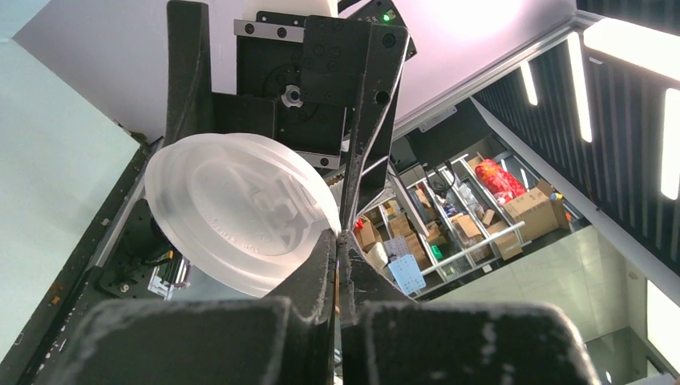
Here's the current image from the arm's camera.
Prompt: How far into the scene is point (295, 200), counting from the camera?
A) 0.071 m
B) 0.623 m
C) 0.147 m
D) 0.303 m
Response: C) 0.147 m

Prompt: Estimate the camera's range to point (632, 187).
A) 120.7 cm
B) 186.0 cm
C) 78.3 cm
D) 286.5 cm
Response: D) 286.5 cm

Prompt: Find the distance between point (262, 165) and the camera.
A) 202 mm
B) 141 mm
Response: B) 141 mm

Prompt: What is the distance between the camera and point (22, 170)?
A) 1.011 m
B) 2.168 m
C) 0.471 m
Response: C) 0.471 m

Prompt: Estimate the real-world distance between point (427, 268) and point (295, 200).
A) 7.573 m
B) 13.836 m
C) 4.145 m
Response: C) 4.145 m

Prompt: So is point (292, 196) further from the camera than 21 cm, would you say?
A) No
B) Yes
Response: A) No

